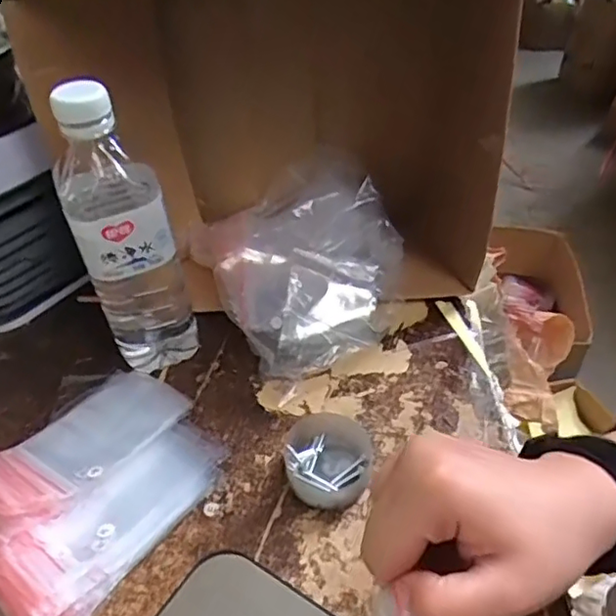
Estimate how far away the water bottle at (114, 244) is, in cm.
41.0
